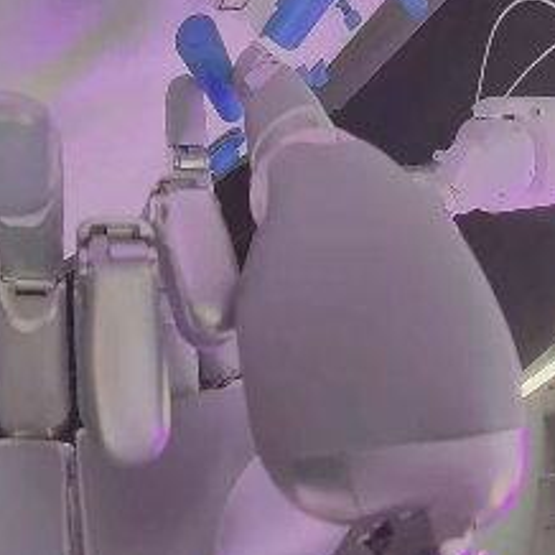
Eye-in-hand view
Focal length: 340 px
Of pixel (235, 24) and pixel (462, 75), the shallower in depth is pixel (235, 24).
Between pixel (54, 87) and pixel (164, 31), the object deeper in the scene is pixel (164, 31).
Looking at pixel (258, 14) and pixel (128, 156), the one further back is pixel (128, 156).
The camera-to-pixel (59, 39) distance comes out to 0.092 m.
